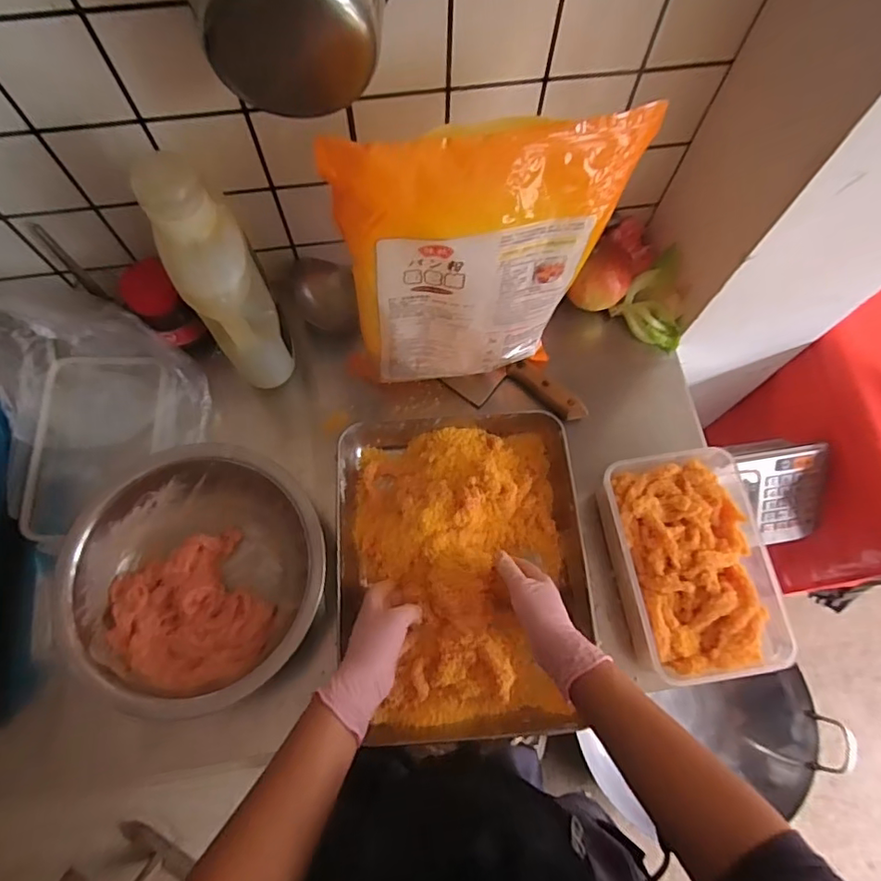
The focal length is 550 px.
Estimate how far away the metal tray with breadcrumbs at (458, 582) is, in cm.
64.1
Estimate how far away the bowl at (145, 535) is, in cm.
63.2
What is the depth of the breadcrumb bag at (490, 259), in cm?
55.7
